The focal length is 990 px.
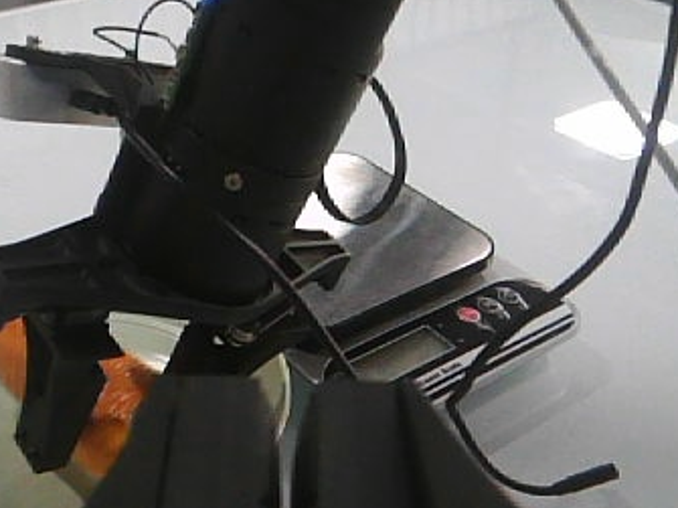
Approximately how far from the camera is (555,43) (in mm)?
884

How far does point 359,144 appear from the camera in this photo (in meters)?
0.713

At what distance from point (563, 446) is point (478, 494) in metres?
0.399

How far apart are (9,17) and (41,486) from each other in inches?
23.46

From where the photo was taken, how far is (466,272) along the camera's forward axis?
1.720ft

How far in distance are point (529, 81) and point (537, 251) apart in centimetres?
25.5

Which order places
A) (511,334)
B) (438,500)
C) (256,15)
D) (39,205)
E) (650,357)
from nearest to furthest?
(438,500) < (256,15) < (511,334) < (650,357) < (39,205)

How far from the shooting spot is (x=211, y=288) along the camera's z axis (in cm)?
33.8

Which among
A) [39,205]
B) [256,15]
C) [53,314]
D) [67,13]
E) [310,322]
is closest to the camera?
[256,15]

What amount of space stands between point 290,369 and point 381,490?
1.248ft

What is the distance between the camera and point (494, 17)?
0.936 meters

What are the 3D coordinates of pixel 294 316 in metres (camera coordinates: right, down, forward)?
(-0.017, 0.024, 0.382)

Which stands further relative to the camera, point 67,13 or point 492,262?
point 67,13

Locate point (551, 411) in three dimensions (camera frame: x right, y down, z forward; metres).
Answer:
(0.102, 0.076, 0.488)

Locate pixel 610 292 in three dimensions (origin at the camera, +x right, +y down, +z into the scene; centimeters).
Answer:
(15.3, 2.1, 57.3)

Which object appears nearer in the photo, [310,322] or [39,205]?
[310,322]

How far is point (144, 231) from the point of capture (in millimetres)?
329

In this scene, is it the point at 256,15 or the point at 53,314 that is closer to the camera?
the point at 256,15

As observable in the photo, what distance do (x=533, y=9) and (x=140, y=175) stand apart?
710mm

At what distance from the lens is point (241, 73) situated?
0.305 metres

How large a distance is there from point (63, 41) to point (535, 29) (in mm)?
425

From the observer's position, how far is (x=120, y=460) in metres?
0.093

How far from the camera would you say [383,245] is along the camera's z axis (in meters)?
0.531
